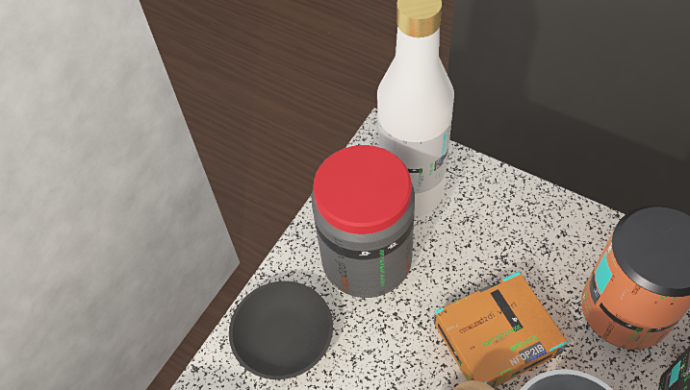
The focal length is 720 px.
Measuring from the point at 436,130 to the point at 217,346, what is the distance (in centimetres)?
25.5

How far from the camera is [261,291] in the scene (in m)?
0.611

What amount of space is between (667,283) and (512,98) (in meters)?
0.478

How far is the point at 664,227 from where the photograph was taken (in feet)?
1.706

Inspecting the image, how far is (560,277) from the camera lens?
24.54 inches

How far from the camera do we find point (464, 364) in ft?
1.857

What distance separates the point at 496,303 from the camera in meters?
0.585

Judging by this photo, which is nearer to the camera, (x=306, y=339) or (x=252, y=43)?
(x=306, y=339)

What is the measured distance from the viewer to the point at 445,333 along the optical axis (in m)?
0.584

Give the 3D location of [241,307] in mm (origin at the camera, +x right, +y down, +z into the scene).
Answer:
(-87, 94, 603)

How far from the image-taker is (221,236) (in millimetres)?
1291

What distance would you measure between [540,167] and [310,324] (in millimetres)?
530

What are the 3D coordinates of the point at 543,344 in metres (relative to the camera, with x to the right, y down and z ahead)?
(0.155, 0.117, 0.565)

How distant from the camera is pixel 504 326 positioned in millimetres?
574

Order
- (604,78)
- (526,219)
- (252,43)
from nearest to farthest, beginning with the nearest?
(526,219)
(604,78)
(252,43)

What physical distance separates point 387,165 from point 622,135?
18.08 inches
